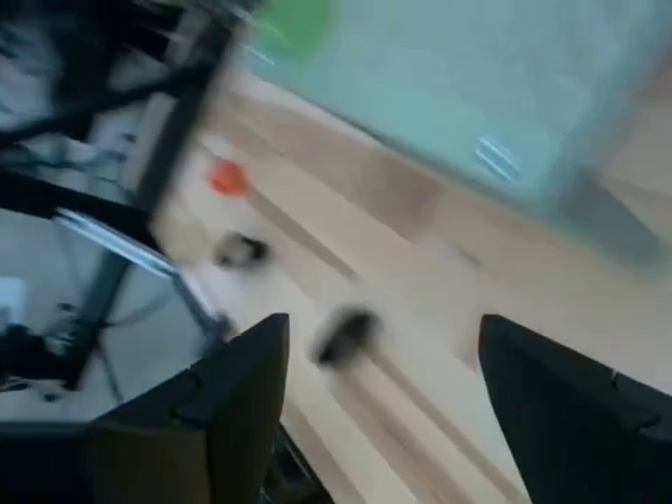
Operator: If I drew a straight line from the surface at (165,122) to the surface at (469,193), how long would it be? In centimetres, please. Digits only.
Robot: 48.4
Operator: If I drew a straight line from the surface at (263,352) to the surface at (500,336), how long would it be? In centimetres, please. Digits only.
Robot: 4.8
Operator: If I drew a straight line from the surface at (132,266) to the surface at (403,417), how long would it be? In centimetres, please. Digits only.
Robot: 49.4
